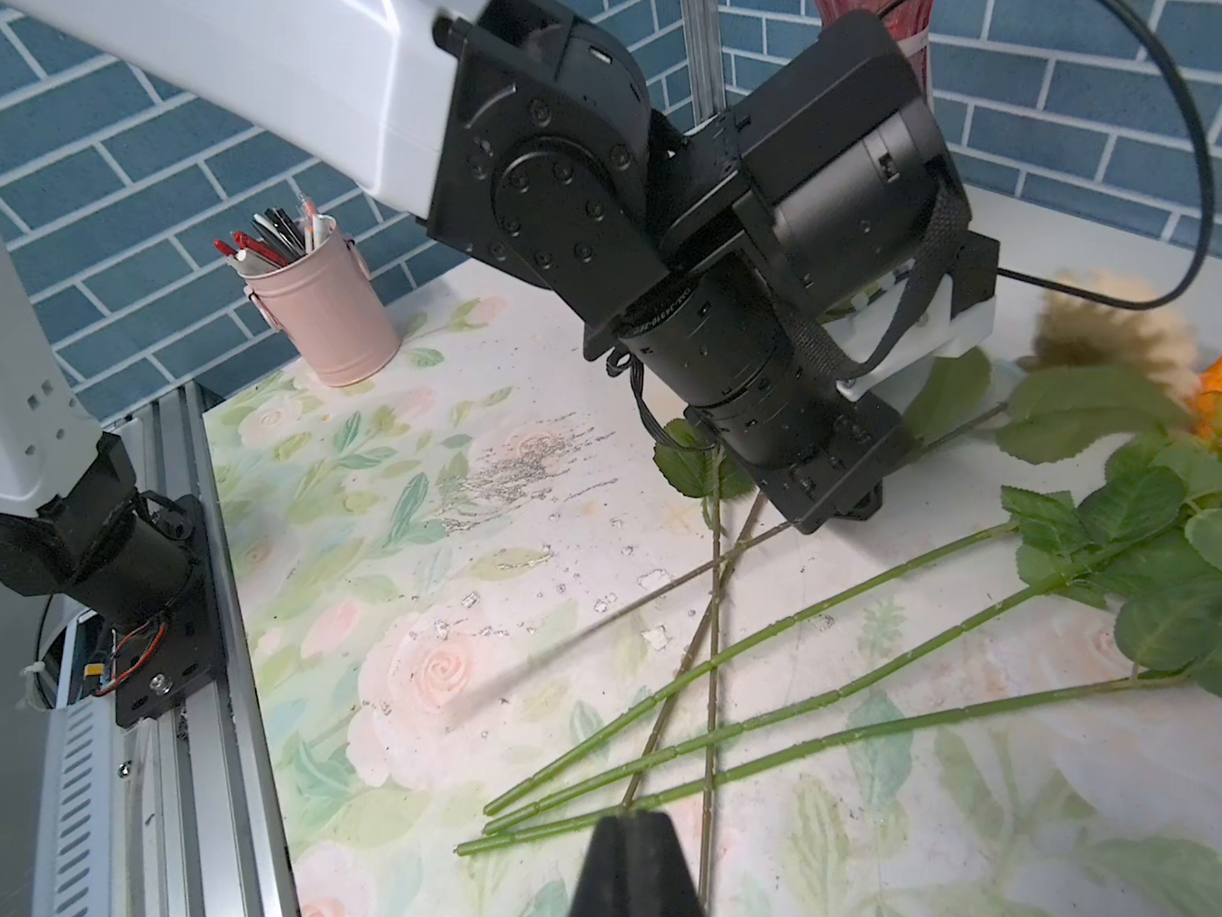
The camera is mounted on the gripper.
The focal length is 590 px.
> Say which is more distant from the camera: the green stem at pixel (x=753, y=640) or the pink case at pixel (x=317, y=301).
Farther: the pink case
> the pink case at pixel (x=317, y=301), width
Roughly 87 millimeters.
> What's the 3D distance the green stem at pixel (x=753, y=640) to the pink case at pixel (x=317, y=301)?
Straight line: 460 millimeters.
